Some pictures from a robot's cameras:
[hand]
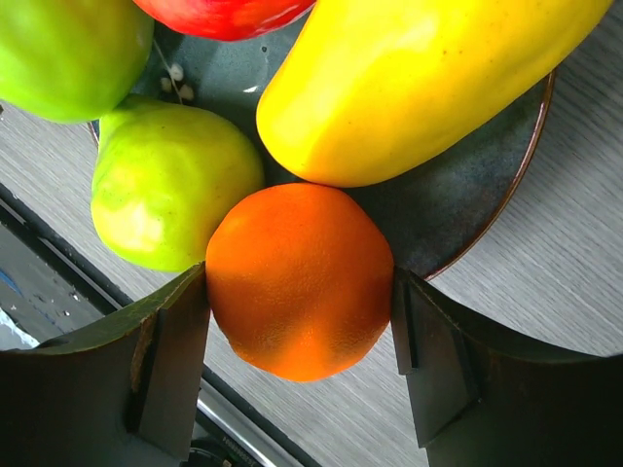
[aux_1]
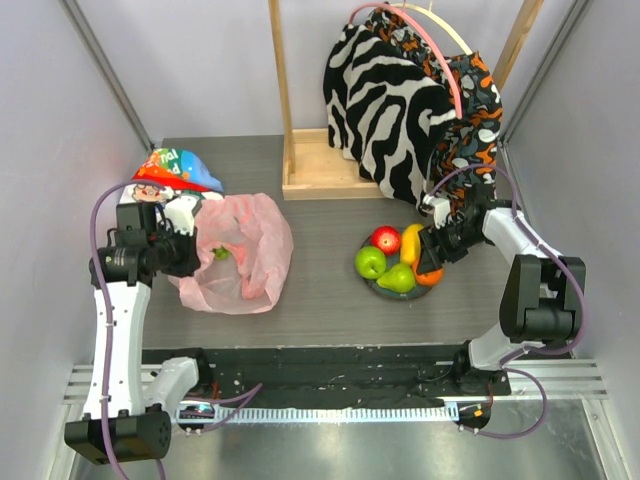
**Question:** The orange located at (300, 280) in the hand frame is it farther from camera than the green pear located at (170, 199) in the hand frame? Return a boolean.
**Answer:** false

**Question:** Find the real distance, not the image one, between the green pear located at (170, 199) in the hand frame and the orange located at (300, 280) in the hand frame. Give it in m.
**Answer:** 0.061 metres

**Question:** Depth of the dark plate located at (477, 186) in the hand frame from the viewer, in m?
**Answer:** 0.145 metres

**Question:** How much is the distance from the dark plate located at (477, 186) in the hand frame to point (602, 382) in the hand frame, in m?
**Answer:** 0.109 metres

